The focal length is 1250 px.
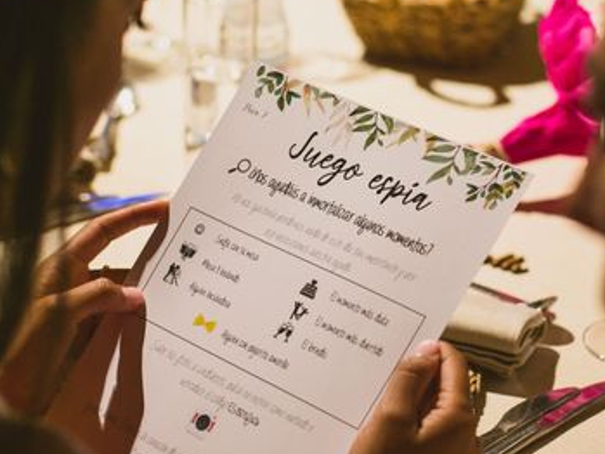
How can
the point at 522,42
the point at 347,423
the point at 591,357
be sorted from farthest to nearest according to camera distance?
the point at 522,42, the point at 591,357, the point at 347,423

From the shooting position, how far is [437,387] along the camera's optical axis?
889mm

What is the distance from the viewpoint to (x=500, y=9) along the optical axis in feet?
5.13

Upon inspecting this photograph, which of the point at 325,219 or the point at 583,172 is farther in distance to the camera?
the point at 583,172

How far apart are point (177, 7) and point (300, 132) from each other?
3.03ft

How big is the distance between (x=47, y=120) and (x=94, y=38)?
0.56ft

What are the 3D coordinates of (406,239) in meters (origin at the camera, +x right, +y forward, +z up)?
(0.08, 0.90, -0.01)

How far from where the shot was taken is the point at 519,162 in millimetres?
1243

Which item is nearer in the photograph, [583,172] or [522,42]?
[583,172]

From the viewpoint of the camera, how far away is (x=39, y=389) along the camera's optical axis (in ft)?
2.63

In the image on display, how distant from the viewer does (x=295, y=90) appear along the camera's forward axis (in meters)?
1.01

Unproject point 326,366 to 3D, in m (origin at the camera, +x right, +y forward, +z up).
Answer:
(0.02, 0.90, -0.10)

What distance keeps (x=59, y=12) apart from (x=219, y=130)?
1.08 ft

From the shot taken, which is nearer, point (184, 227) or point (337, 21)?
point (184, 227)

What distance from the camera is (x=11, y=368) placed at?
96 centimetres

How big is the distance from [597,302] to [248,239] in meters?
0.35

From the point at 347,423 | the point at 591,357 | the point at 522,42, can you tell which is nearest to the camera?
the point at 347,423

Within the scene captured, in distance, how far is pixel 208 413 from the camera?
0.92 meters

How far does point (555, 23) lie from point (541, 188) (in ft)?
0.73

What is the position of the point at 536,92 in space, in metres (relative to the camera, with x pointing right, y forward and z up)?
(0.30, 1.57, 0.17)

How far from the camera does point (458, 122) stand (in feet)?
4.86

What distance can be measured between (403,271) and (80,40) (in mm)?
284

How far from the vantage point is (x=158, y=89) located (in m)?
1.60
